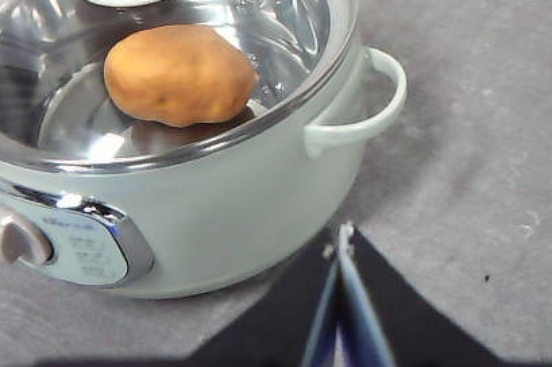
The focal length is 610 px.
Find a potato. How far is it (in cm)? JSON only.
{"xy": [177, 76], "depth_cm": 36.8}
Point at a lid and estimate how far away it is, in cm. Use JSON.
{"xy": [15, 49], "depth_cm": 39.1}
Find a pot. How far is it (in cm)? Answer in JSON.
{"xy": [96, 197], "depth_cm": 28.3}
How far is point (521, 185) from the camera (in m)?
0.425
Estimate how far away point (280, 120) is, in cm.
29.4
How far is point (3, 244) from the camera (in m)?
0.296
